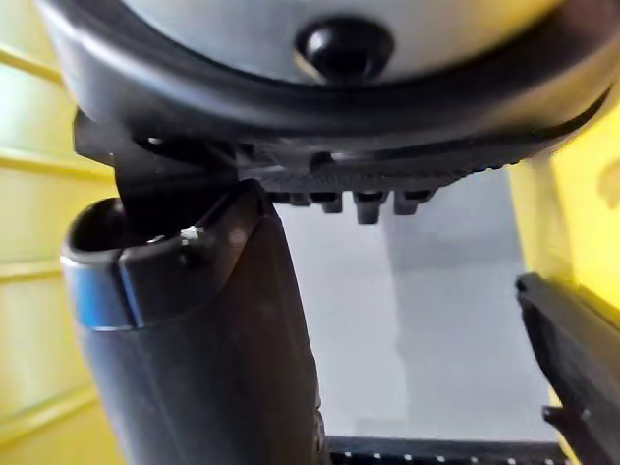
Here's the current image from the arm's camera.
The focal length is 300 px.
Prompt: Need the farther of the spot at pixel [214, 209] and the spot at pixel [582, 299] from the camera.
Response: the spot at pixel [582, 299]

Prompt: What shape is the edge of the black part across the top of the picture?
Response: It is curved, like part of a ring.

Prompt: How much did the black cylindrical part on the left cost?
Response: The photo can't show what it cost.

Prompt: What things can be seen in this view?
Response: Black plastic parts, a silvery disc-like part, yellow walls, a grey surface

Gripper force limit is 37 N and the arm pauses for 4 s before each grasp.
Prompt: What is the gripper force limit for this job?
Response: 37 N

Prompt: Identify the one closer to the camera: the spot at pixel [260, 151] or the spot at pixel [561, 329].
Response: the spot at pixel [260, 151]

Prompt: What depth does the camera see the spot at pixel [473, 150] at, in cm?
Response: roughly 6.3 centimetres

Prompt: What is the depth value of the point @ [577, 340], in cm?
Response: roughly 9.7 centimetres

